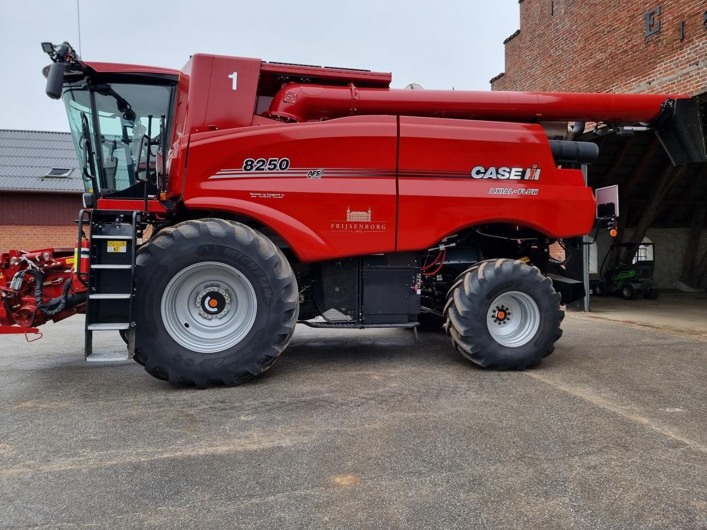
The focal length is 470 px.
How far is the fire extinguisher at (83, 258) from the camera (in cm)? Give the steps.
Endpoints: (84, 238), (81, 273)
Actual size ≈ 28.3 cm
Size in the image = √((84 - 81)² + (273 - 238)²) = 35 px
Distance from the camera = focal length · actual size / size in the image = 470 · 28.3 / 35 = 380.0 cm
